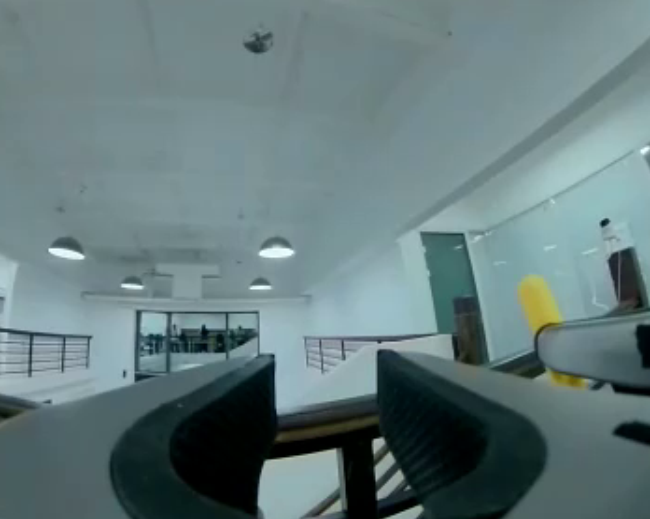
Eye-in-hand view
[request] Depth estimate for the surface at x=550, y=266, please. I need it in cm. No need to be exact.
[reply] 310
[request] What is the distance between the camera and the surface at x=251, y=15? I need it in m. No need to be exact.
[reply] 1.75
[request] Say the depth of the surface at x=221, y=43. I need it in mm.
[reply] 1973
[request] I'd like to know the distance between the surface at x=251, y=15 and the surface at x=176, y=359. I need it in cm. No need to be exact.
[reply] 676
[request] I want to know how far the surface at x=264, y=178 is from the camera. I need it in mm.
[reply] 3942
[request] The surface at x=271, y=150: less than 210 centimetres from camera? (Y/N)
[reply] N.
